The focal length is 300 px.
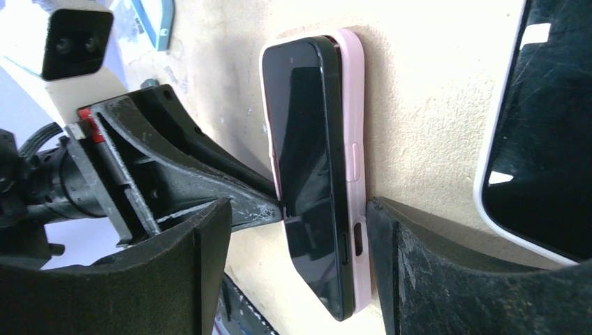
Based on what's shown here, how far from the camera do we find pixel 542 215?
8.5 centimetres

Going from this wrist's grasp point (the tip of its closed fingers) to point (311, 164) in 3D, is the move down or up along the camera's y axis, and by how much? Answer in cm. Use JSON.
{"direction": "up", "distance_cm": 1.9}

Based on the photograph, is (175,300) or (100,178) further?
(100,178)

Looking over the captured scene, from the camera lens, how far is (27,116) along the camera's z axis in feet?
1.703

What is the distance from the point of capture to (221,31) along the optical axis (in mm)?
222

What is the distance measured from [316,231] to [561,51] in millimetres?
120

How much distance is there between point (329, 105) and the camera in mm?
128

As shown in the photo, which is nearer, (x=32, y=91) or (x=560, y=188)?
(x=560, y=188)

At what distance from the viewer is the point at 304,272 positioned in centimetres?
18.4

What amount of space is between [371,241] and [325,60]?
8.0 cm

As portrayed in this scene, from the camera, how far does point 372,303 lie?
18.0cm

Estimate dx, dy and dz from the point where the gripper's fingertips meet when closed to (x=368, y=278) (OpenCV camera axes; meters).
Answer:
(0.037, 0.041, 0.010)

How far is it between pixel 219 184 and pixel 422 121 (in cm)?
12.1

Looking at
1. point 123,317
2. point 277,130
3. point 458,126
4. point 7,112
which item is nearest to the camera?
point 123,317

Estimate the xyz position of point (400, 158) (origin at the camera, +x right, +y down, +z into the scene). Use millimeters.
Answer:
(43, -6, 132)

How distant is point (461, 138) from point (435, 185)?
0.023m

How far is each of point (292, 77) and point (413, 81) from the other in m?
0.054

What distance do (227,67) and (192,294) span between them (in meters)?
0.183

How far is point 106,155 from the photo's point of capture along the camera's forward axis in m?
0.177

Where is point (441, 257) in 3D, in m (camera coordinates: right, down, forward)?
(0.035, 0.021, 0.076)

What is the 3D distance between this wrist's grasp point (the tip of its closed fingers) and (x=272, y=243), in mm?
128

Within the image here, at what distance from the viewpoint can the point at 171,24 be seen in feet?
0.969

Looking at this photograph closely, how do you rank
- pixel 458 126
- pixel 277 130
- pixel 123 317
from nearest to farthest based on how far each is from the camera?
pixel 123 317
pixel 458 126
pixel 277 130

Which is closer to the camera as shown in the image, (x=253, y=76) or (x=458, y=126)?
(x=458, y=126)

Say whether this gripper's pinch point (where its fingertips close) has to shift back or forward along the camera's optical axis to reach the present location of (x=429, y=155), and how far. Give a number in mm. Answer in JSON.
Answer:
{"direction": "back", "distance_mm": 29}

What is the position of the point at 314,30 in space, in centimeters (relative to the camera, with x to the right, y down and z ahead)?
(0.6, -7.0, 14.9)

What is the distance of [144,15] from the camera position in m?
0.331
